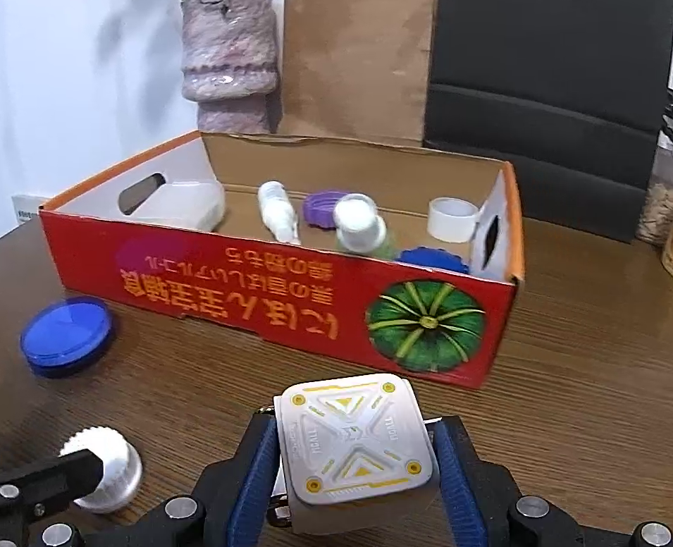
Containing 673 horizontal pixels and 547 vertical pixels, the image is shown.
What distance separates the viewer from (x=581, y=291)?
31.1cm

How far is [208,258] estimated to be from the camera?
0.756 ft

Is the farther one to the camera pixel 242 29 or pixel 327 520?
pixel 242 29

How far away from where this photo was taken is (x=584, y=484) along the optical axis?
163 millimetres

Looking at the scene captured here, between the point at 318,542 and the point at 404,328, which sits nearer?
the point at 318,542

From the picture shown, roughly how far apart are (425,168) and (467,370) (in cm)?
23.2

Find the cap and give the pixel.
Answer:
[108, 464]

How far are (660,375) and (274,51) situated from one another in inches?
22.29

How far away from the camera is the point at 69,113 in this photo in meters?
0.783

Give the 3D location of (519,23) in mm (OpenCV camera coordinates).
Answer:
(179, -257, 356)

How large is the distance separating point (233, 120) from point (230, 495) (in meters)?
0.539

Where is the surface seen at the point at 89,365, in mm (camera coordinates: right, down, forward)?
(-153, 53, 231)

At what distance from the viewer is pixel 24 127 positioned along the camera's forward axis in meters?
0.860

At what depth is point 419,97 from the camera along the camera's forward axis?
0.471 metres

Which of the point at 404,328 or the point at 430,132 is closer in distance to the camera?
the point at 404,328

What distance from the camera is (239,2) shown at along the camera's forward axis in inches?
17.80

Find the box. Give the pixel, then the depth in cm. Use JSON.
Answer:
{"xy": [292, 292], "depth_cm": 22.5}

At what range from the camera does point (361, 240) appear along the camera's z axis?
185 millimetres

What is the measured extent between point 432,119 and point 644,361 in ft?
1.050

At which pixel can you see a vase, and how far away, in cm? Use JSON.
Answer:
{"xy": [225, 59], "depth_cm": 48.3}
